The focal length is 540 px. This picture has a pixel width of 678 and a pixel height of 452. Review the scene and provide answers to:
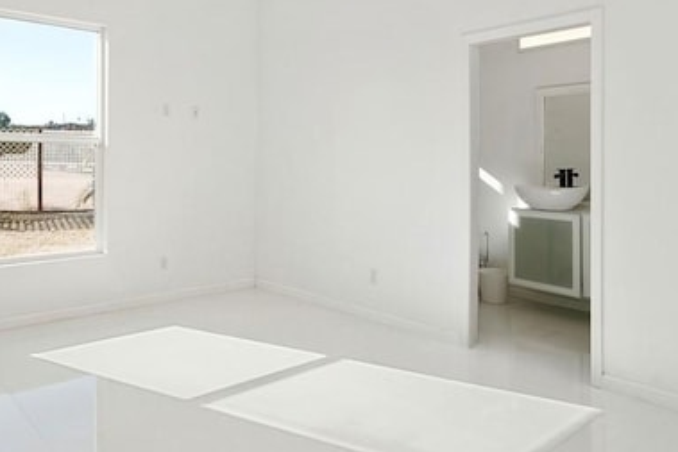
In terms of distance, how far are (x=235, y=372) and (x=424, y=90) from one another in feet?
7.91

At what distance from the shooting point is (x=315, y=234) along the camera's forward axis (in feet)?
16.6

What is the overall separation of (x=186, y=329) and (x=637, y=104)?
328 cm

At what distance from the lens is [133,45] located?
4441 millimetres

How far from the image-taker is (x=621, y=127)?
323 centimetres

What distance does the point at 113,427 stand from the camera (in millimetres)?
2583

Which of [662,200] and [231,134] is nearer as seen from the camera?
[662,200]

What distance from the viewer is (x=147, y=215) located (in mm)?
4724

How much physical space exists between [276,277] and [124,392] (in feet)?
8.50

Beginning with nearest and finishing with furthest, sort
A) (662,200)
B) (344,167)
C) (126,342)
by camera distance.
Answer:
(662,200) < (126,342) < (344,167)

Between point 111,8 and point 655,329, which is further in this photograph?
point 111,8

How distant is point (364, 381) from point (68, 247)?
2711 millimetres

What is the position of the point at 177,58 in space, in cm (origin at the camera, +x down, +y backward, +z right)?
(-157, -477, -151)

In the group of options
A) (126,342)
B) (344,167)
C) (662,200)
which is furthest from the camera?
(344,167)

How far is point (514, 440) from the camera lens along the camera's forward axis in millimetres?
2680

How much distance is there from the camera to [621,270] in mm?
3337

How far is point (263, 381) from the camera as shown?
126 inches

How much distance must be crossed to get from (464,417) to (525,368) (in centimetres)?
92

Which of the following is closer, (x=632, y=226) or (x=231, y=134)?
(x=632, y=226)

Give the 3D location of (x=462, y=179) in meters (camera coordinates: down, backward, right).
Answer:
(-0.34, -3.95, 0.85)

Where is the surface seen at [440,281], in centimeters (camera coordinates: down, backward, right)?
(38, -417, 72)

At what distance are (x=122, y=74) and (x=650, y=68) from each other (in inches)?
150

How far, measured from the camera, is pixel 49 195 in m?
4.16
